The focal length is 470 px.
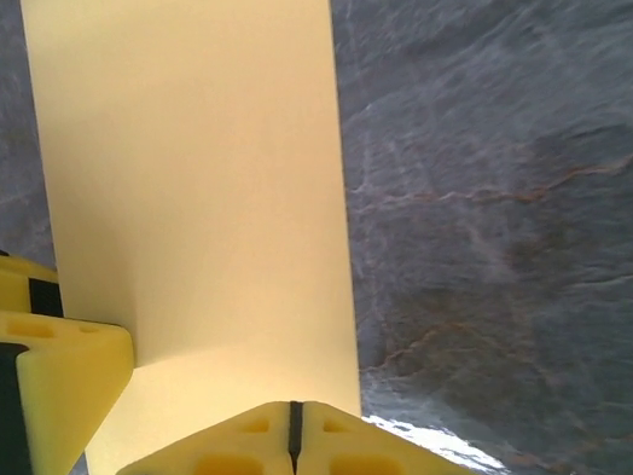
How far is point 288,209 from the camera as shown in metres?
0.117

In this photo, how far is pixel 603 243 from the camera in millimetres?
87

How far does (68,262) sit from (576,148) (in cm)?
14.7

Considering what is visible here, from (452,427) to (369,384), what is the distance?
0.020 meters

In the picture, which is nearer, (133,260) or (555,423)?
(555,423)

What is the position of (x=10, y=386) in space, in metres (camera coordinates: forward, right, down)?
(0.090, -0.061, 0.030)

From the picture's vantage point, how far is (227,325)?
0.128m

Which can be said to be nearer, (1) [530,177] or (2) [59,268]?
(1) [530,177]

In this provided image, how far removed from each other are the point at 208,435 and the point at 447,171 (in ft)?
0.223

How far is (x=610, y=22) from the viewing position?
8.4 centimetres

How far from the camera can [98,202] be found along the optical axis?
0.475 feet

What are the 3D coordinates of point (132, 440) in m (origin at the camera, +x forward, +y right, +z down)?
(0.146, -0.059, 0.065)

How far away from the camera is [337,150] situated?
4.30 inches

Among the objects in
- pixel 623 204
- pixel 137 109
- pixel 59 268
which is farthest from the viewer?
pixel 59 268

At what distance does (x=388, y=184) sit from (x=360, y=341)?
37 mm

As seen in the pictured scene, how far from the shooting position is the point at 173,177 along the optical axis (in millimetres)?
131

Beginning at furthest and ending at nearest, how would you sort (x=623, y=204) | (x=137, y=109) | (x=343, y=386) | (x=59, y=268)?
(x=59, y=268)
(x=137, y=109)
(x=343, y=386)
(x=623, y=204)

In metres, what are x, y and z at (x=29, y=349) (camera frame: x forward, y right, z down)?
(0.094, -0.059, 0.023)

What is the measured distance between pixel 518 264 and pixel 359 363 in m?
0.042

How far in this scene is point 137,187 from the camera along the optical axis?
0.450 feet

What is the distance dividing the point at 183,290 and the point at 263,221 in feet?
0.111

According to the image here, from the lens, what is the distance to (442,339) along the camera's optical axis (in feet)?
0.335
